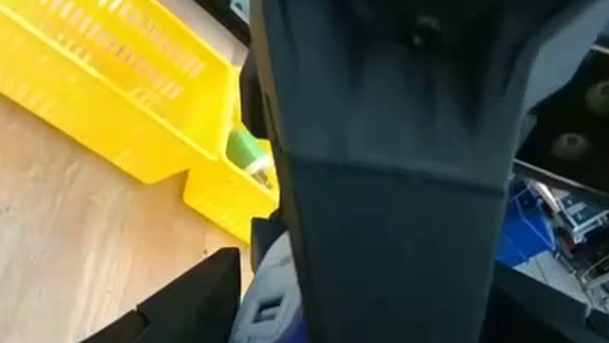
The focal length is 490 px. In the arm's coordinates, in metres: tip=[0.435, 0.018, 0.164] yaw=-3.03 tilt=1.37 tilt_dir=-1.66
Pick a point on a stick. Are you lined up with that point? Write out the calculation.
Stick: at (267, 316)
Spot straight below the gripper: below the image
Error right in the image ≈ -0.019 m
Error up in the image ≈ -0.022 m (measured parallel to the ground, though from here the point appears above the landing spot)
Image right, in the arm's axes = (cos(yaw), sin(yaw)) = (cos(-3.03), sin(-3.03)) = (-0.994, -0.111)
Image up, in the arm's axes = (-sin(yaw), cos(yaw)) = (0.111, -0.994)
Move = error right × image right + error up × image up = -0.019 × (-0.994, -0.111) + (-0.022) × (0.111, -0.994) = (0.016, 0.024) m
New position = tip + move = (0.435, 0.018) + (0.016, 0.024) = (0.451, 0.042) m
Length of the move = √(0.016² + 0.024²) = 0.029 m
Lined up (within 0.02 m)? 0.029 ≥ 0.02, so no
